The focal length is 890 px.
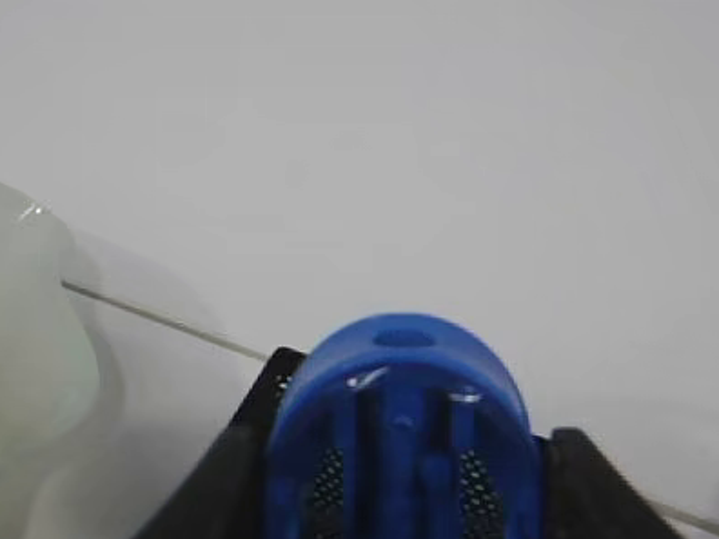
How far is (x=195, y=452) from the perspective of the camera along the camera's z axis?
0.304 m

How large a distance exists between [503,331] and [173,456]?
13.4 cm

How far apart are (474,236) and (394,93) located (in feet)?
0.383

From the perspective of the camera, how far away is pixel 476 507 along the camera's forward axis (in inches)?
4.36

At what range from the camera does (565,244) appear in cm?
39.2

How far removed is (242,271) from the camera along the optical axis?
0.367 meters

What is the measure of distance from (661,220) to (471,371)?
32.8cm

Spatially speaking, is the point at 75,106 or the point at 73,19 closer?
the point at 75,106

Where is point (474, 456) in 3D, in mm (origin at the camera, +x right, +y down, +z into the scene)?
(14, 23, 110)

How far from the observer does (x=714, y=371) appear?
0.343 m

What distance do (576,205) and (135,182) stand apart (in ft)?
0.661

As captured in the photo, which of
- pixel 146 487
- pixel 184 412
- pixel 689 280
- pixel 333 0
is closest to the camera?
pixel 146 487

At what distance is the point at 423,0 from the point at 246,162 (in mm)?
195

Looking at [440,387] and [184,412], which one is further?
[184,412]

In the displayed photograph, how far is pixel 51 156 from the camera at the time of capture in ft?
1.353

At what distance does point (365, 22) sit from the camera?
1.716 ft

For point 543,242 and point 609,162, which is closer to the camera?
point 543,242

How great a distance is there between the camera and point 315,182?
41.3 cm

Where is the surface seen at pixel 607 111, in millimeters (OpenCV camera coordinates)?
(133, -85, 472)

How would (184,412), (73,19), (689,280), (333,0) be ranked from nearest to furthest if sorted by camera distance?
(184,412) < (689,280) < (73,19) < (333,0)

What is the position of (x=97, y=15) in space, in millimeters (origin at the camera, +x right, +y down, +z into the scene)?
(-145, -141, 505)

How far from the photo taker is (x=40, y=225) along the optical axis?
0.305 m

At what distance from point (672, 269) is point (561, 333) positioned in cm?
6.9
